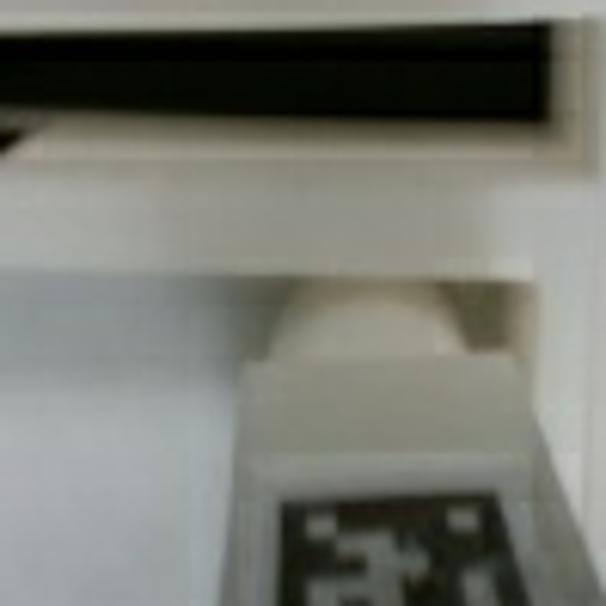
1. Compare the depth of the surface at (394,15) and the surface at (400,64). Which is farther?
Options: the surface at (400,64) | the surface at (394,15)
the surface at (400,64)
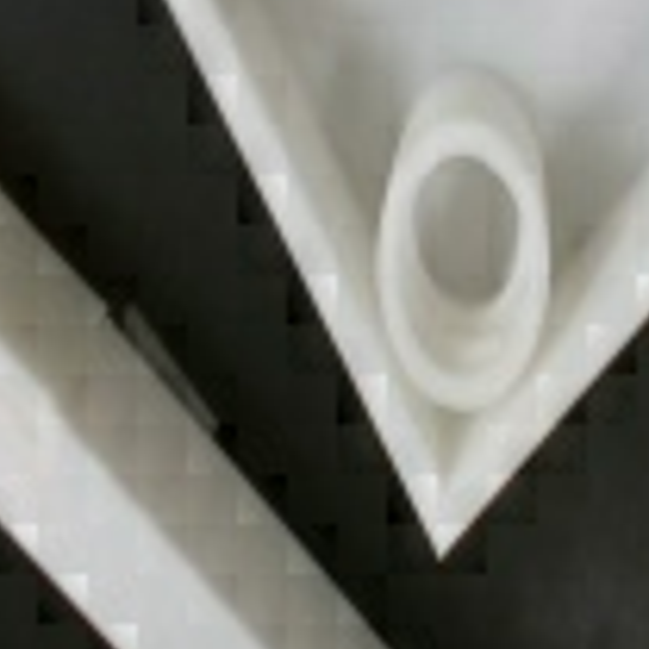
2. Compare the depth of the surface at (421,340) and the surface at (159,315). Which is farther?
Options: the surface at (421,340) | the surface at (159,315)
the surface at (159,315)
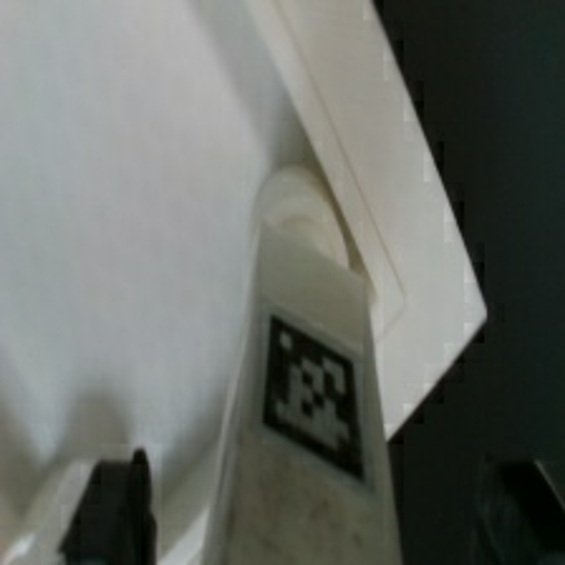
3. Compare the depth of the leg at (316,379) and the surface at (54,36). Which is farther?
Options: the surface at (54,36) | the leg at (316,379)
the surface at (54,36)
